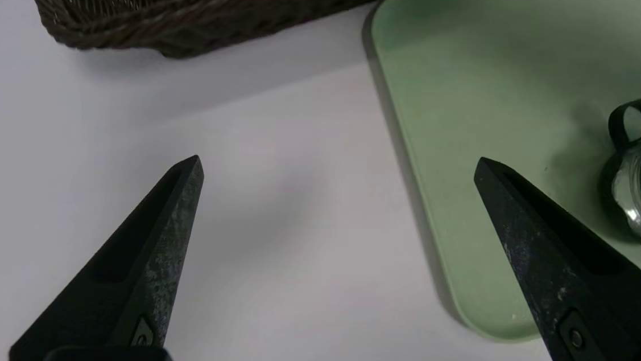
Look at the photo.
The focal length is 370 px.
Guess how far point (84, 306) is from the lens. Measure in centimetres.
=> 6.7
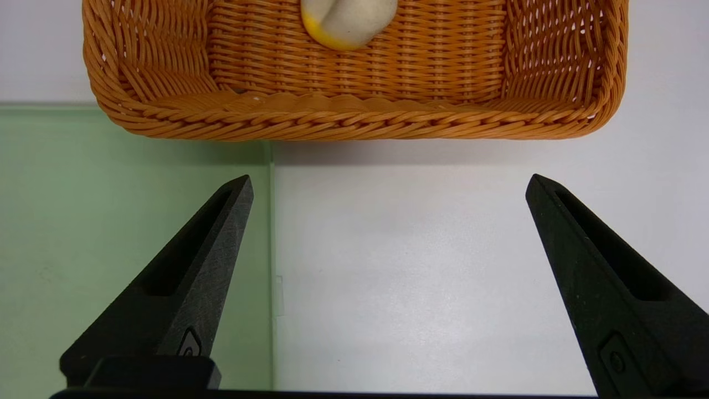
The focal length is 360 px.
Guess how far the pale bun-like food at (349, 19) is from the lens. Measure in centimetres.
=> 23.4
